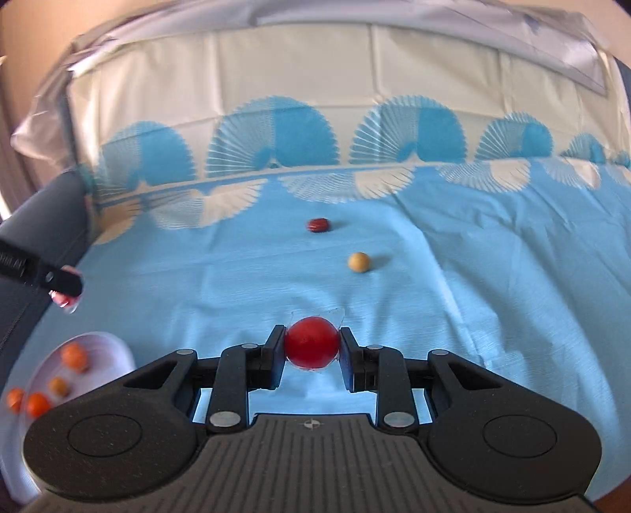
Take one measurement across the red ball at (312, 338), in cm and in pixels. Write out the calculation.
Actual span ≈ 2.4 cm
Edges: (312, 316), (312, 369)
Span in the image = 369 − 316 = 53 px
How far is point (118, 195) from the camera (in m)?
0.56
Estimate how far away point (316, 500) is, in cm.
3.6
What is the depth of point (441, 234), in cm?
39.5
